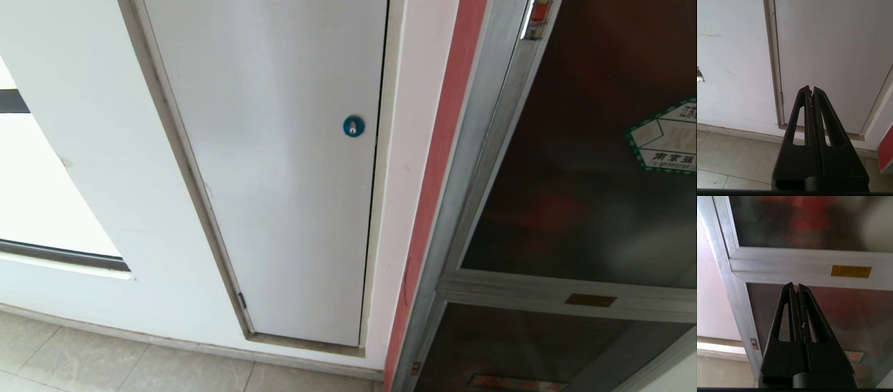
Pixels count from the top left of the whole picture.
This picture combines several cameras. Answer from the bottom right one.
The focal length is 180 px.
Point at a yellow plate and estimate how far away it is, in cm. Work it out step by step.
Pixel: (851, 271)
Endpoints: (831, 270), (869, 272)
Apparent size = √((869 - 831)² + (272 - 270)²) = 38 px
True size ≈ 8.7 cm
Depth = focal length × true size / apparent size = 180 × 8.7 / 38 = 41.2 cm
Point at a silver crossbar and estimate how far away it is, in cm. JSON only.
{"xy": [823, 266], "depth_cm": 42.8}
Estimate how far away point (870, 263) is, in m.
0.404
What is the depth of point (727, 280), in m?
0.520
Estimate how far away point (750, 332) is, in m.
0.684
